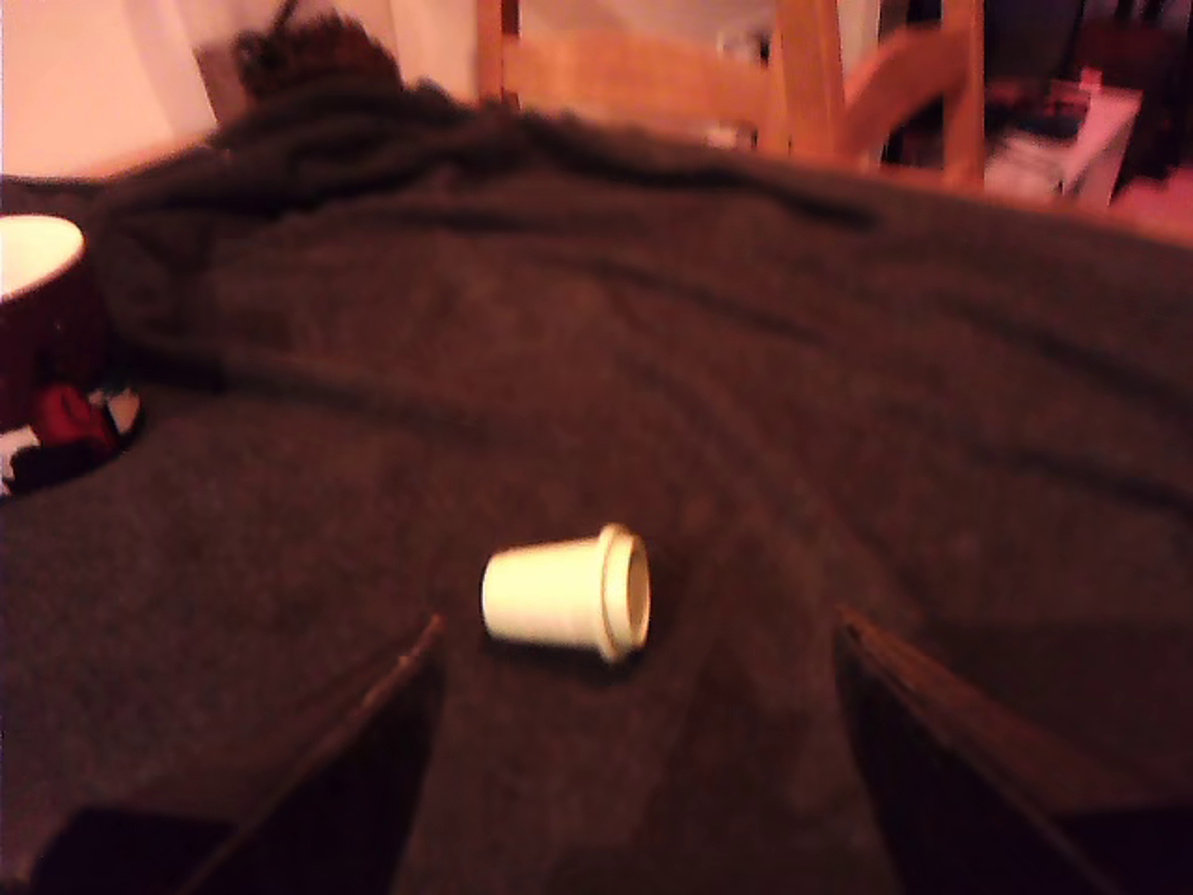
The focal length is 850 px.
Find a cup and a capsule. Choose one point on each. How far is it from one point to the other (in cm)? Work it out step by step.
Cup: at (47, 308), depth ≈ 29.4 cm
Capsule: at (567, 593), depth ≈ 23.1 cm
Gap across the image ≈ 20.1 cm
Depth gap = 29.4 − 23.1 = 6.3 cm
Distance = √(gap across the image² + depth gap²) = √(20.1² + 6.3²) = 21.1 cm
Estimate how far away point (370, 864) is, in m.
0.11
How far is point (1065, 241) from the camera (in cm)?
40.3
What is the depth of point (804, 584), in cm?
26.0
